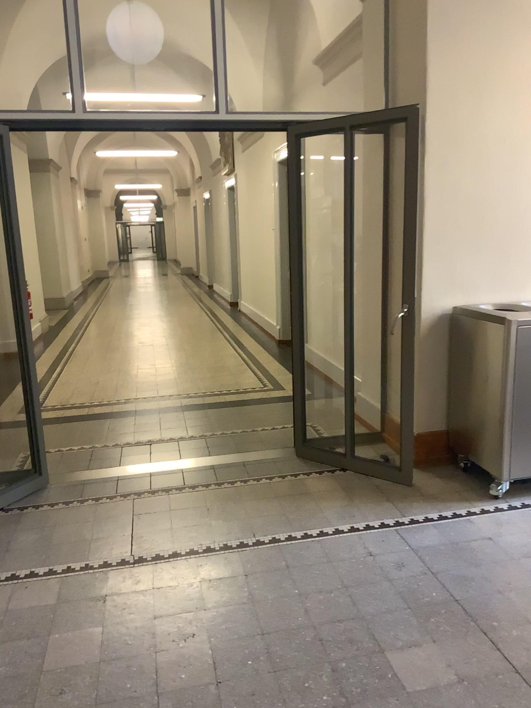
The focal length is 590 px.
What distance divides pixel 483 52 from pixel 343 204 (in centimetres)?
117

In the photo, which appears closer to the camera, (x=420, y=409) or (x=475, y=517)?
(x=475, y=517)

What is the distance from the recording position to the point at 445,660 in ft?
6.73

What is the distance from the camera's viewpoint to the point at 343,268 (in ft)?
12.6

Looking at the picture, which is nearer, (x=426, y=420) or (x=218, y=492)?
(x=218, y=492)

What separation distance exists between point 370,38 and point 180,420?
311 cm

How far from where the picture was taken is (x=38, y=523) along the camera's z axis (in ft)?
10.3

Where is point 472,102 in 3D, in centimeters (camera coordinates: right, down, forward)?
(120, -141, 339)

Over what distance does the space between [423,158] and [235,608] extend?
2511 mm

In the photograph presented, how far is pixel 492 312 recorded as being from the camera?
3.43 meters

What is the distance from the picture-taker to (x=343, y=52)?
186 inches

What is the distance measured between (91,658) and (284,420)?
8.91 feet

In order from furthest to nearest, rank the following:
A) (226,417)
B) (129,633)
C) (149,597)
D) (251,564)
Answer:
(226,417)
(251,564)
(149,597)
(129,633)

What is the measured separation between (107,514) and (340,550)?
4.20ft

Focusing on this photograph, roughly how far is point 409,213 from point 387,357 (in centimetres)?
84

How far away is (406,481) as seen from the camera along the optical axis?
344cm

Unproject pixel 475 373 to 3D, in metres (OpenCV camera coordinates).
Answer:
(1.19, 0.15, 3.31)

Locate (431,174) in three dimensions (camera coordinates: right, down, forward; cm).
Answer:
(97, -100, 342)

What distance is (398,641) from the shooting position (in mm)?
2150

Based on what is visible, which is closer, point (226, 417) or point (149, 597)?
point (149, 597)

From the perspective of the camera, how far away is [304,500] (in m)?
3.31

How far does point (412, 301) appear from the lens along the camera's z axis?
326cm

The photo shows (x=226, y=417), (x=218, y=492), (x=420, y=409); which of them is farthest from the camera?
(x=226, y=417)
